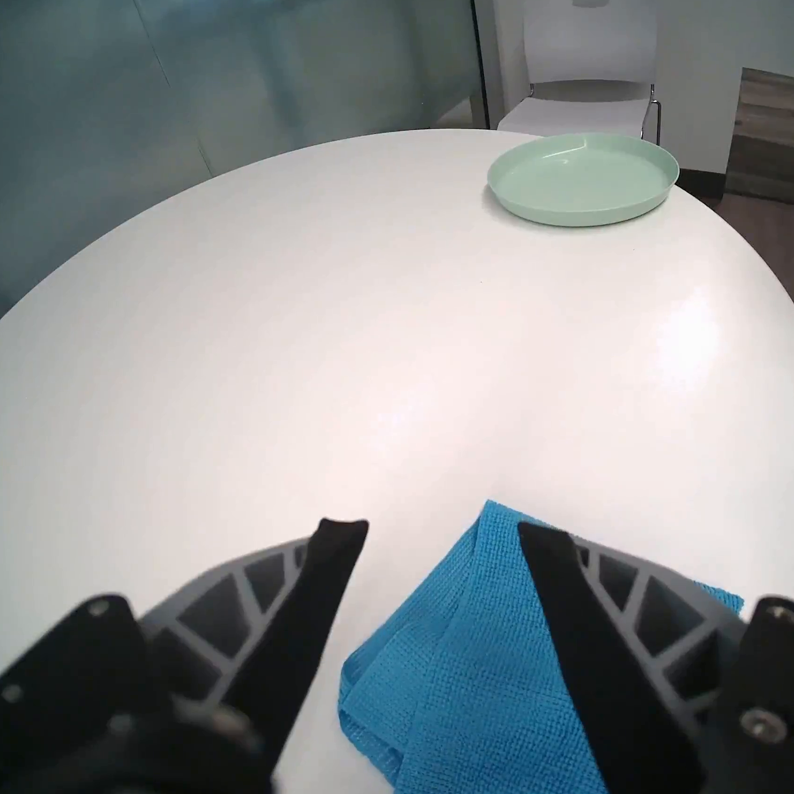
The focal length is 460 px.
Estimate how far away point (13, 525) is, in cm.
28.5
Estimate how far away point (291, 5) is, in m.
0.879
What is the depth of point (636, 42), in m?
1.319
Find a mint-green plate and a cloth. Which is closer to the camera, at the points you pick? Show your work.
Mint-green plate: pixel (589, 179), depth ≈ 44.9 cm
Cloth: pixel (456, 702), depth ≈ 16.5 cm
Comparison: 16.5 < 44.9
Closer: cloth
